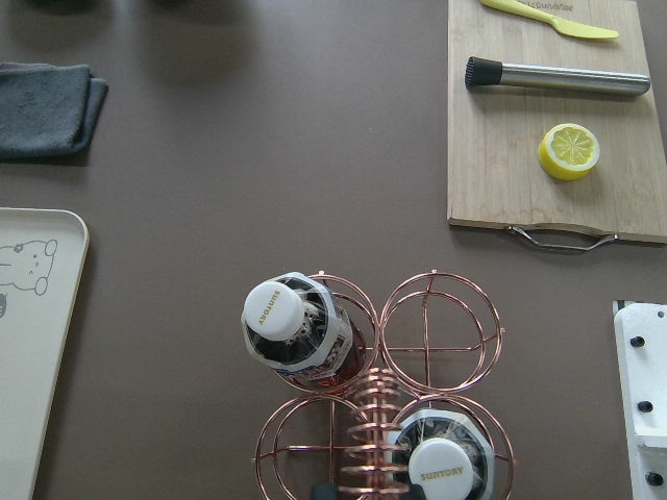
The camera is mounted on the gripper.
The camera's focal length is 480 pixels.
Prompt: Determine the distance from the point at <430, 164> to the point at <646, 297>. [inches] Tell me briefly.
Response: The point at <430, 164> and the point at <646, 297> are 10.3 in apart.

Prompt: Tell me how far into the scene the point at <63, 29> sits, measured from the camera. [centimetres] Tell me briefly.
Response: The estimated depth of the point at <63, 29> from the camera is 60.3 cm.

